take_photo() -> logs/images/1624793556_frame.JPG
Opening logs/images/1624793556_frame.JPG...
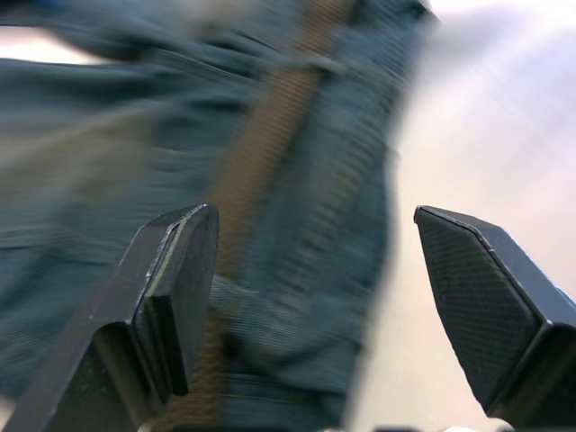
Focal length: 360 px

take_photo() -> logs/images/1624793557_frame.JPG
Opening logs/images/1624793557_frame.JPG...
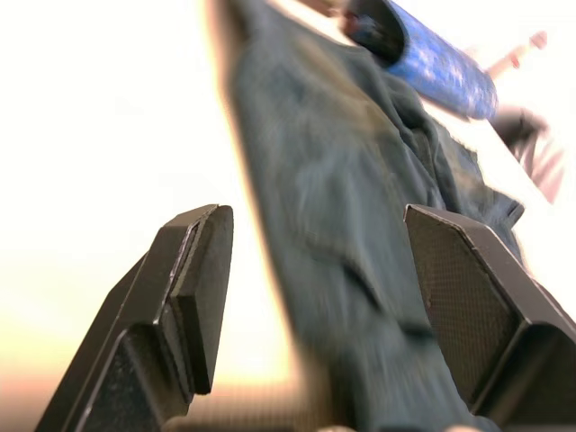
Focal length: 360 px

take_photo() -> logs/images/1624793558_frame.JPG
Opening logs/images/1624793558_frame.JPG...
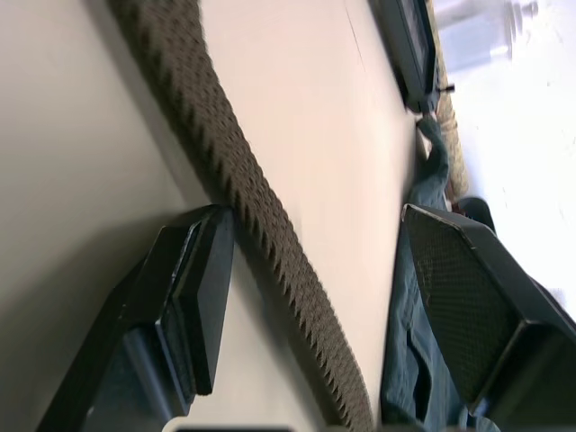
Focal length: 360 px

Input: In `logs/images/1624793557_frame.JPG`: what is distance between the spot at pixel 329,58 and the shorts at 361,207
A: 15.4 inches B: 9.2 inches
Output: B: 9.2 inches
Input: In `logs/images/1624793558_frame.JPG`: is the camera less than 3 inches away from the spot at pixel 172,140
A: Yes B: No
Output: B: No
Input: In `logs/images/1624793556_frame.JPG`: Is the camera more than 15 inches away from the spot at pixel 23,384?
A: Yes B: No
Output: B: No
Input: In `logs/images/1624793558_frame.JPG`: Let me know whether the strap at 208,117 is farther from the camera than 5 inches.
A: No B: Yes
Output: A: No
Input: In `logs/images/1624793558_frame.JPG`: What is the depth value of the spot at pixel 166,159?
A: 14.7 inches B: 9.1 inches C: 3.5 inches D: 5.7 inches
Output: C: 3.5 inches
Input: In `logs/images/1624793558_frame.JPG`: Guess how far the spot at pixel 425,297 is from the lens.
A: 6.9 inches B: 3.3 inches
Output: B: 3.3 inches
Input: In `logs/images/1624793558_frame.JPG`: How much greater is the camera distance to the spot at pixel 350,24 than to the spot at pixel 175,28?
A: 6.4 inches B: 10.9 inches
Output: A: 6.4 inches
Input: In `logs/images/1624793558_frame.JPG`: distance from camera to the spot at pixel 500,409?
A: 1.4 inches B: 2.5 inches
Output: B: 2.5 inches
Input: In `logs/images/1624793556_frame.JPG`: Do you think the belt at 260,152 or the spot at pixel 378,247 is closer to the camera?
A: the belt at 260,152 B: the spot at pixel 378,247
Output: B: the spot at pixel 378,247
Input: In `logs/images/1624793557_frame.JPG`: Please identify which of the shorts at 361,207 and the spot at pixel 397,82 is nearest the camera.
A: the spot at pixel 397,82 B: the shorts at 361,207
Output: B: the shorts at 361,207
